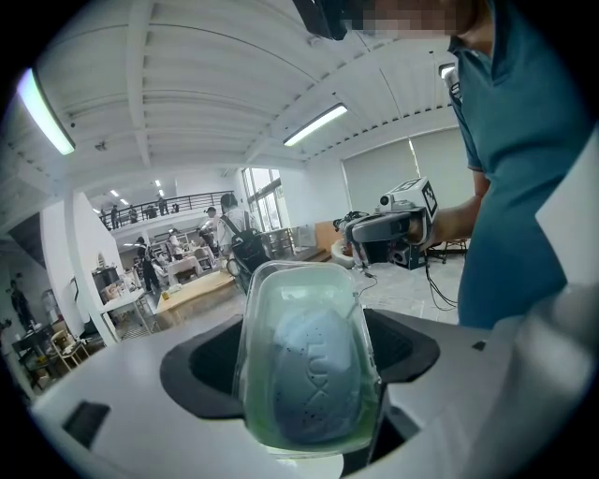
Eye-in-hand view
what depth is pixel 181,186 at
1) 5.3m 2) 2.5m 3) 1.1m 4) 0.5m
1
Could you figure out which of pixel 297,214 and pixel 277,216 is farther away?
1) pixel 297,214 2) pixel 277,216
2
Quick one: depth of pixel 258,163?
1) 1.7m 2) 4.6m 3) 2.8m
3
